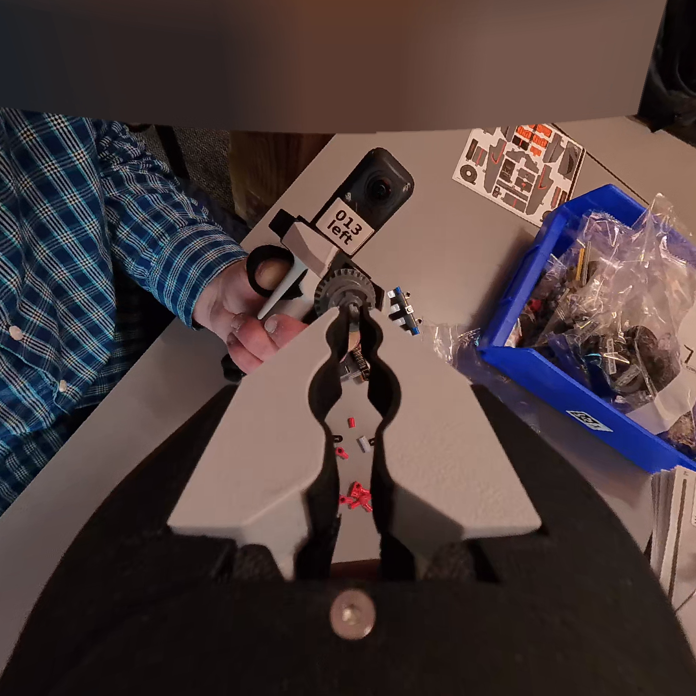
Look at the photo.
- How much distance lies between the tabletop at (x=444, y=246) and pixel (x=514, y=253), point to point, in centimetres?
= 9.5
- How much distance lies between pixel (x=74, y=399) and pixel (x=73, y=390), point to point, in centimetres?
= 1.8
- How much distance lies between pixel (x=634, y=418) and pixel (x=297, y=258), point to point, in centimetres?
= 36.3
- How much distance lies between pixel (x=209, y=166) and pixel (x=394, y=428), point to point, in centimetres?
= 131.6
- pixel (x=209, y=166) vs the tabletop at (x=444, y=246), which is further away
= pixel (x=209, y=166)
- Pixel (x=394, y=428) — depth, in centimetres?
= 8.2
